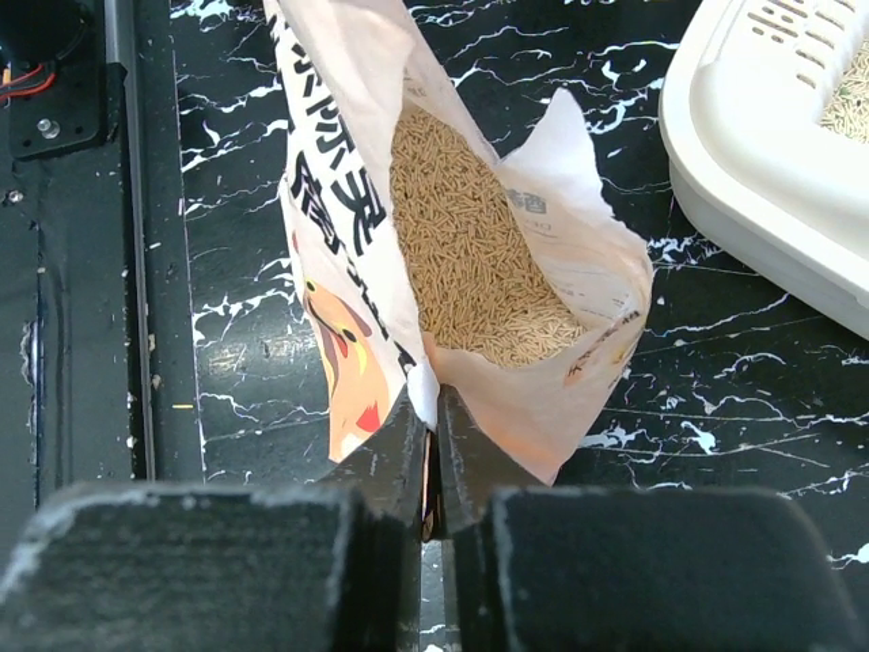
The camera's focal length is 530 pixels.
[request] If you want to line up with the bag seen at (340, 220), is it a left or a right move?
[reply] Left
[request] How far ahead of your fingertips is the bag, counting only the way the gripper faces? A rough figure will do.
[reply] 3 centimeters
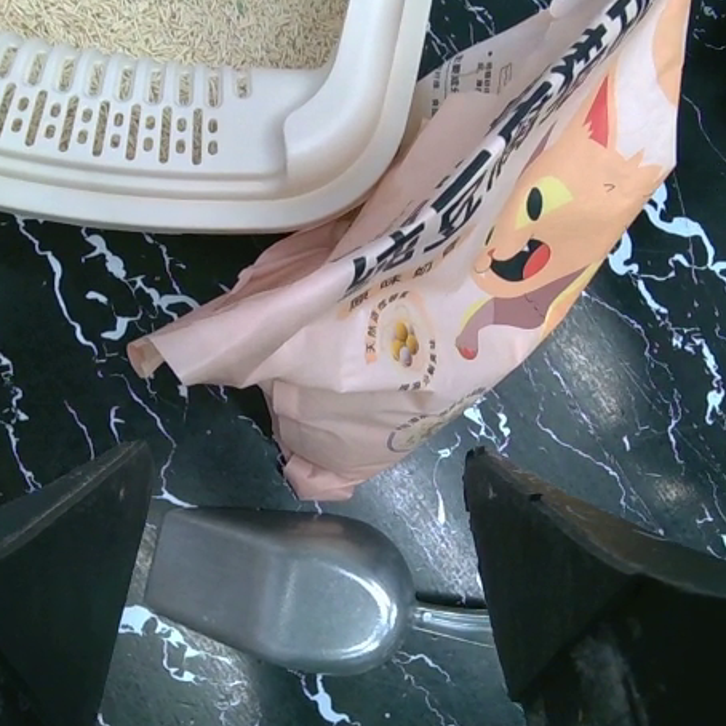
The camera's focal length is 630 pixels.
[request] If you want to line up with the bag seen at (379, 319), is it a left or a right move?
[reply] Right
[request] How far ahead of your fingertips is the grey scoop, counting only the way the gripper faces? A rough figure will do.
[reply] 3 centimeters
